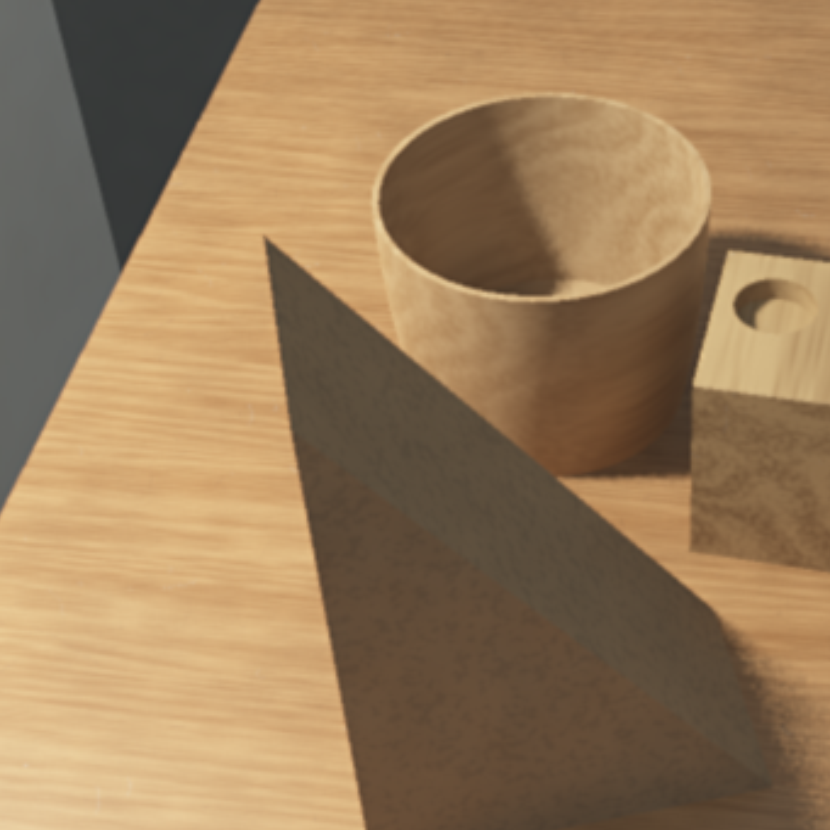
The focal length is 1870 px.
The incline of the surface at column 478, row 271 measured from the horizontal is 82°.
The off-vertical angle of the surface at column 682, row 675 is 34°.
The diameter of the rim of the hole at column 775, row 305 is 27 mm.
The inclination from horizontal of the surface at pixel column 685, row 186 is 88°.
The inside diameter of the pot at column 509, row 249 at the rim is 110 mm.
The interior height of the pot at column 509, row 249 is 80 mm.
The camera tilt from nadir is 46°.
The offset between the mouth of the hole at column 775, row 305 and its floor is 9 mm.
